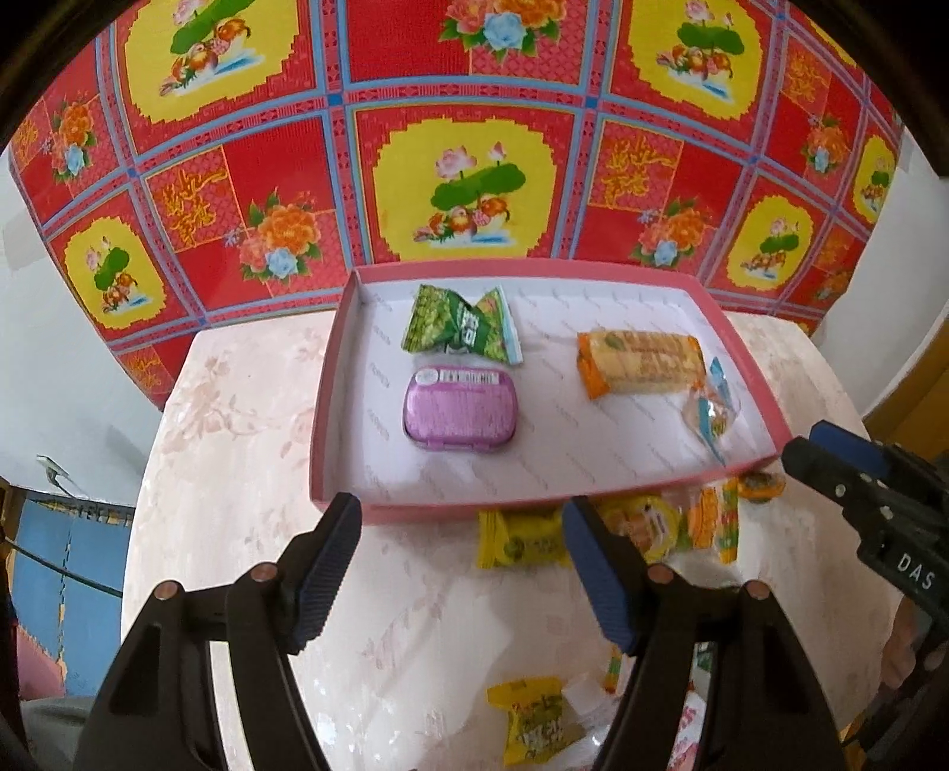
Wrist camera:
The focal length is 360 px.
is the yellow candy farther from the camera than the green packet or closer? select one please
A: farther B: closer
Answer: B
Is the purple tin near (458, 407) narrow enough for the jaws at an opening of 100 mm?
A: No B: Yes
Answer: B
Which way must the yellow cup move to reach the purple tin near (458, 407), left or right?
A: right B: left
Answer: B
